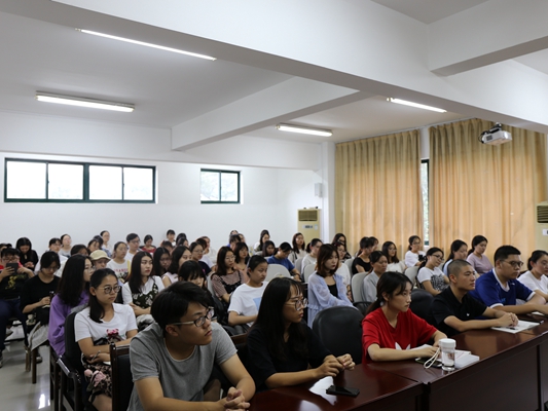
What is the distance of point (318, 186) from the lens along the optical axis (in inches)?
369

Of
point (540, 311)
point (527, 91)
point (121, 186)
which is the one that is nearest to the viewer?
point (540, 311)

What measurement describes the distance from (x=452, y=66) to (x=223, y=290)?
3.01 m

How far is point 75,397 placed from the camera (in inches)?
97.6

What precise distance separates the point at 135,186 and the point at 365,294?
21.6 ft

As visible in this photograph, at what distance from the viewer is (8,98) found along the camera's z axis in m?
5.56

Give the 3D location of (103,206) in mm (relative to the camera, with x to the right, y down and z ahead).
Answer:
(-3592, 11, 8980)

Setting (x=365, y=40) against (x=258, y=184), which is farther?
(x=258, y=184)

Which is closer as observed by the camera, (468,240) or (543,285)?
(543,285)

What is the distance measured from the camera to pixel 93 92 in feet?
17.8

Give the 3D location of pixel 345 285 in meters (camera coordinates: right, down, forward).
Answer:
(0.77, 0.85, 4.47)

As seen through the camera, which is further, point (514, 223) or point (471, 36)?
point (514, 223)

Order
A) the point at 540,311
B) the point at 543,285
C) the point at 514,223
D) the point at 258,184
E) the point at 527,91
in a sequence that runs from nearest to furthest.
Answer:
the point at 540,311, the point at 543,285, the point at 527,91, the point at 514,223, the point at 258,184

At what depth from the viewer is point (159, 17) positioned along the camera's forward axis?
93.5 inches

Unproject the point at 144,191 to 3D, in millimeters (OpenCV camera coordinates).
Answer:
(-2923, -314, 9602)

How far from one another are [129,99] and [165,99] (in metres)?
0.49

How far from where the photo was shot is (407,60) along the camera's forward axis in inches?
135

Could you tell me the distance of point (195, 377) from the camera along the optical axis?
6.18ft

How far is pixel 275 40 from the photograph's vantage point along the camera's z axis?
2.74 metres

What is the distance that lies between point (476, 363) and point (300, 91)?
3341 millimetres

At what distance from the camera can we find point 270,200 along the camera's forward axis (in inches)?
444

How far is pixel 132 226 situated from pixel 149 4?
747cm

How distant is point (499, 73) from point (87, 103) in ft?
16.4
